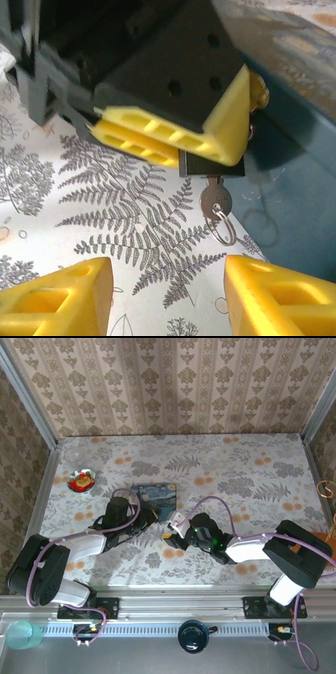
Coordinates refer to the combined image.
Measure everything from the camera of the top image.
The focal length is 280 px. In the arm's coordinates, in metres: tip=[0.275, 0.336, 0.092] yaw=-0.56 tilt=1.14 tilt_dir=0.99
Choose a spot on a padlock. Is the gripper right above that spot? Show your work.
Padlock: pixel (210, 166)
Spot straight below the gripper: (161, 320)
Error right in the picture ≈ 0.019 m
Error up in the picture ≈ 0.046 m
Picture right, in the arm's axes = (cos(yaw), sin(yaw)) = (cos(-0.56), sin(-0.56)) = (0.847, -0.531)
Picture up, in the arm's axes = (-sin(yaw), cos(yaw)) = (0.531, 0.847)
Move = error right × picture right + error up × picture up = 0.019 × (0.847, -0.531) + 0.046 × (0.531, 0.847) = (0.041, 0.029) m
Goal = tip + move = (0.275, 0.336) + (0.041, 0.029) = (0.316, 0.365) m
Distance to move = √(0.041² + 0.029²) = 0.050 m
Lined up (within 0.02 m)? 0.050 ≥ 0.02, so no
